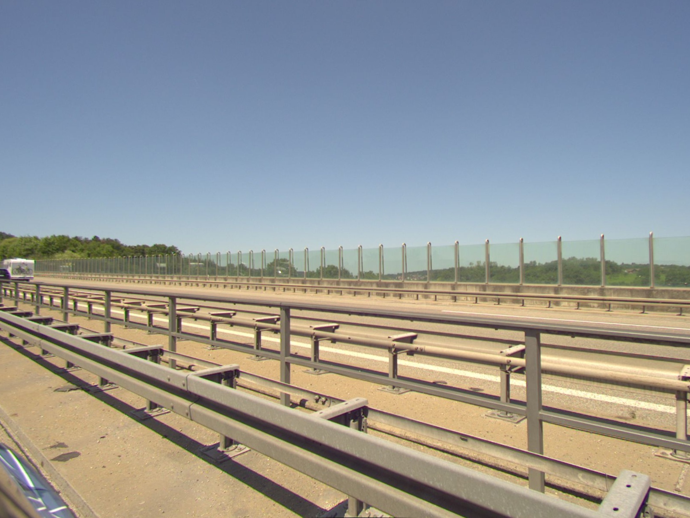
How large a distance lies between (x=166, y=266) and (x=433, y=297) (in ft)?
126

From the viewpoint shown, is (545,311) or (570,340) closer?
(570,340)

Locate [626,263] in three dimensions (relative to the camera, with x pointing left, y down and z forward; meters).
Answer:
(-12.98, 0.20, 19.30)

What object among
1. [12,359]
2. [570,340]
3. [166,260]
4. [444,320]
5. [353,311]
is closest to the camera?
[12,359]

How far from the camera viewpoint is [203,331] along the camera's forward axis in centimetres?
1083

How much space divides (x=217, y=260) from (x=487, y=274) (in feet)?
98.4

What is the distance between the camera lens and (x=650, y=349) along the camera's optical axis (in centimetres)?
883

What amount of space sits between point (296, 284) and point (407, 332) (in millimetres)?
25287

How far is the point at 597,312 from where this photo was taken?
63.3 ft

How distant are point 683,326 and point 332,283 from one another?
2244cm

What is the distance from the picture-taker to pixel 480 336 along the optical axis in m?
10.9

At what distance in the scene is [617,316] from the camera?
18167mm

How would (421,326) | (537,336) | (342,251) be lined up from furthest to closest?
(342,251)
(421,326)
(537,336)

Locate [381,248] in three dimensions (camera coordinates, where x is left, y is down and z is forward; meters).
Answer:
(-2.59, -0.73, 30.17)

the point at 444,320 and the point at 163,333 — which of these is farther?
the point at 444,320

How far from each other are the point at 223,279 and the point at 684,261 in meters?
37.7

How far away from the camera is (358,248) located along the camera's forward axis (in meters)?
31.5

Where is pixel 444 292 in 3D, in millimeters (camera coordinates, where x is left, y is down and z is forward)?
(-6105, 1984, 26115)

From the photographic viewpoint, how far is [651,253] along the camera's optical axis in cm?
1880

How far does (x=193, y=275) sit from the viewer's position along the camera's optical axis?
47.5 meters

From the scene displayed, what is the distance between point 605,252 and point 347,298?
52.2ft

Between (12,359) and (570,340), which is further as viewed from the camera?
(570,340)

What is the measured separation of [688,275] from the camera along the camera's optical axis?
708 inches
